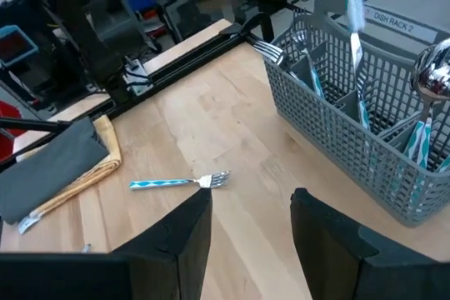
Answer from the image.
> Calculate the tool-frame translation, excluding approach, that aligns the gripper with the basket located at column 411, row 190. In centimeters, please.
To center the basket located at column 411, row 190 on the tool axis, the gripper moves 19.0 cm to the right and 8.5 cm down.
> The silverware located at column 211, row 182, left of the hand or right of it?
Pretty sure it's left.
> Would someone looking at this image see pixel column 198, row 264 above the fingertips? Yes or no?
No.
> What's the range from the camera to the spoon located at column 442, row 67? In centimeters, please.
Roughly 24.9 cm.
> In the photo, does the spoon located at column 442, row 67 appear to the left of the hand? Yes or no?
no
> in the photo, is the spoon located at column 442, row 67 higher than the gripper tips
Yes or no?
Yes.
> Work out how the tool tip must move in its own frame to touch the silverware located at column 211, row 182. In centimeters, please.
The gripper should go 3.9 cm to the left, 16.6 cm down and 33.9 cm forward.
